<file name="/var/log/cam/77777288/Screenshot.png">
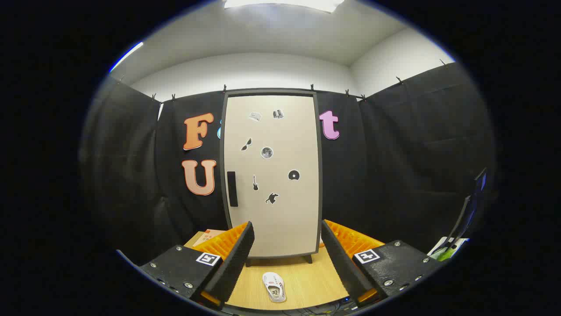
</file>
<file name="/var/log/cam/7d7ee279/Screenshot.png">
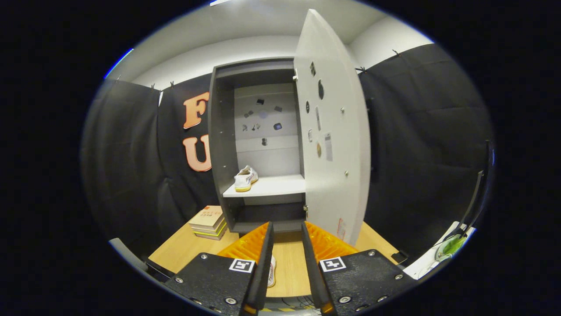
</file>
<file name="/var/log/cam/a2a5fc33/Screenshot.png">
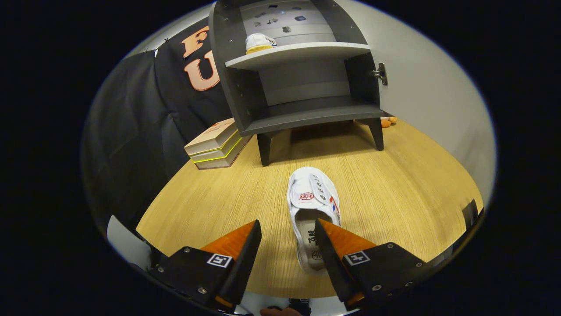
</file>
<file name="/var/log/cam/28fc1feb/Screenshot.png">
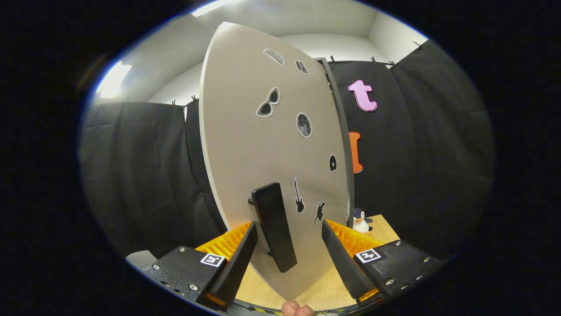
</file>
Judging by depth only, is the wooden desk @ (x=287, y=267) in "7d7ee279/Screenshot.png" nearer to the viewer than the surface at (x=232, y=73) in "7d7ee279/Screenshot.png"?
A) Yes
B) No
A
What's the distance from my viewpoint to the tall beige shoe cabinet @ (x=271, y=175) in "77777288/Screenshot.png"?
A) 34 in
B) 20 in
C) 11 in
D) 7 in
B
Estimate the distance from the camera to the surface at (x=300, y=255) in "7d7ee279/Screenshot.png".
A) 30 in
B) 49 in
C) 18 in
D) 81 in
C
